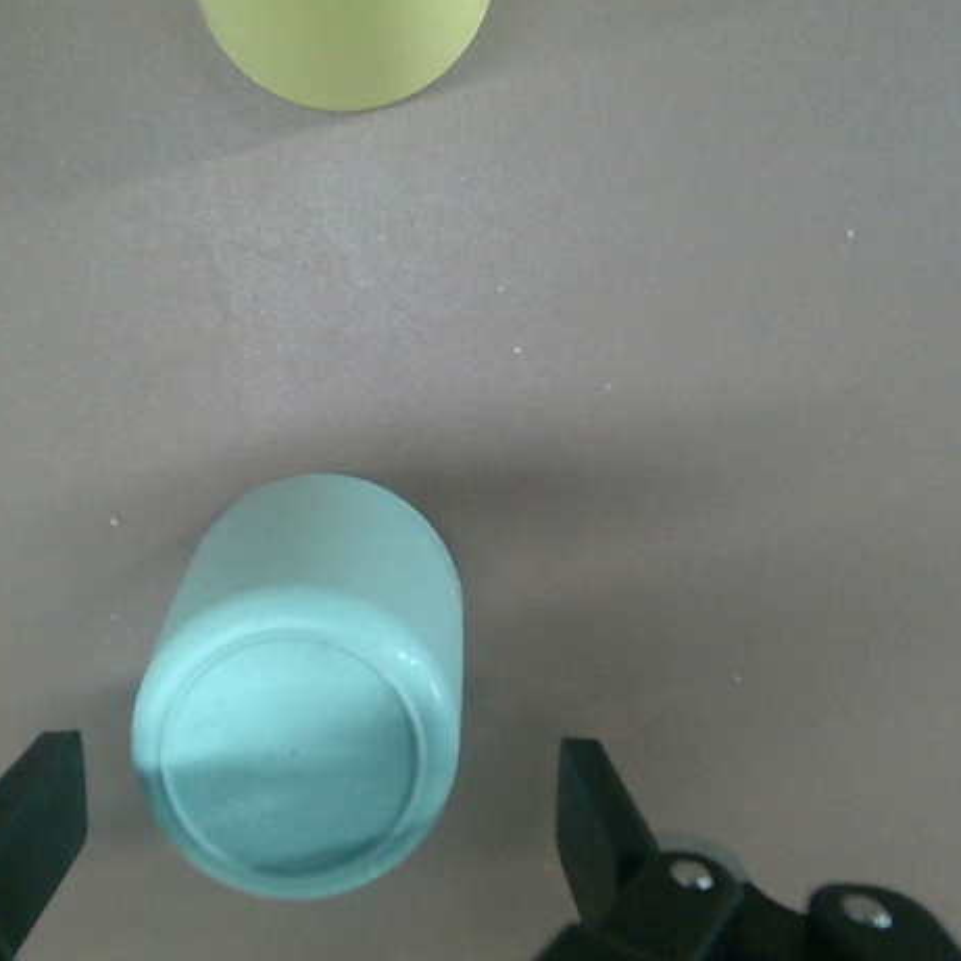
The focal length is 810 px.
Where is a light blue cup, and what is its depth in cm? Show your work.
Position in the image: (297, 722)
Endpoints: (146, 677), (460, 695)
Size in the image = sqrt((460 - 146)^2 + (695 - 677)^2) = 315 px
Real size ≈ 5.3 cm
Depth = focal length * real size / size in the image = 810 * 5.3 / 315 = 13.6 cm
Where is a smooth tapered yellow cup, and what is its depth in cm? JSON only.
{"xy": [332, 34], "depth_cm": 16.7}
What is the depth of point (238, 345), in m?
0.208
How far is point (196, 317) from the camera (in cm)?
20.7
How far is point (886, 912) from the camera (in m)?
0.095
